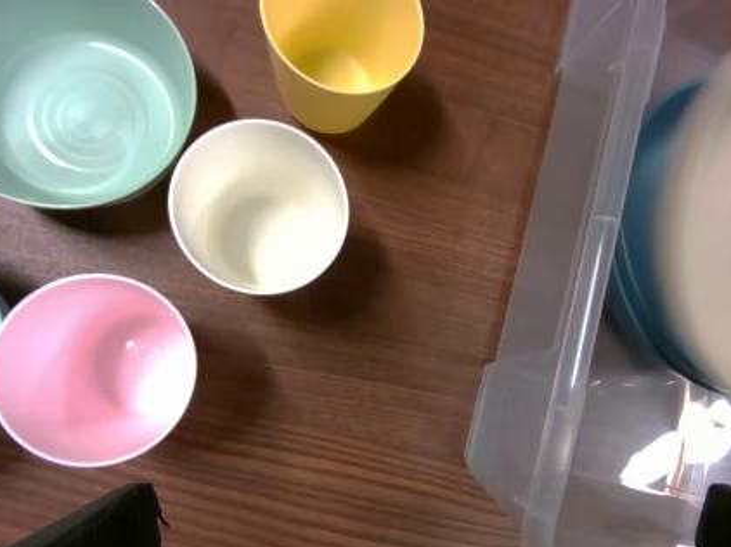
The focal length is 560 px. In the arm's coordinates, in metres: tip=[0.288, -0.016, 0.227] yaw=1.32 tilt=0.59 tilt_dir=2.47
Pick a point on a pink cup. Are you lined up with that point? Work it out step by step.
Pink cup: pixel (94, 353)
Spot straight below the gripper: (323, 399)
Offset right in the picture ≈ -0.120 m
Offset up in the picture ≈ 0.026 m
Picture right, in the arm's axes = (cos(yaw), sin(yaw)) = (cos(1.32), sin(1.32)) = (0.248, 0.969)
Picture up, in the arm's axes = (-sin(yaw), cos(yaw)) = (-0.969, 0.248)
Move = offset right × picture right + offset up × picture up = -0.120 × (0.248, 0.969) + 0.026 × (-0.969, 0.248) = (-0.055, -0.110) m
New position = tip + move = (0.288, -0.016) + (-0.055, -0.110) = (0.233, -0.126) m
Length of the move = √((-0.055)² + (-0.110)²) = 0.123 m
Lined up (within 0.02 m)? 0.123 ≥ 0.02, so no
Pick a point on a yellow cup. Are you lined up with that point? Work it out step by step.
Yellow cup: pixel (345, 42)
Spot straight below the gripper: (323, 399)
Offset right in the picture ≈ 0.007 m
Offset up in the picture ≈ 0.211 m
Picture right, in the arm's axes = (cos(yaw), sin(yaw)) = (cos(1.32), sin(1.32)) = (0.248, 0.969)
Picture up, in the arm's axes = (-sin(yaw), cos(yaw)) = (-0.969, 0.248)
Move = offset right × picture right + offset up × picture up = 0.007 × (0.248, 0.969) + 0.211 × (-0.969, 0.248) = (-0.203, 0.059) m
New position = tip + move = (0.288, -0.016) + (-0.203, 0.059) = (0.085, 0.043) m
Length of the move = √((-0.203)² + 0.059²) = 0.211 m
Lined up (within 0.02 m)? 0.211 ≥ 0.02, so no
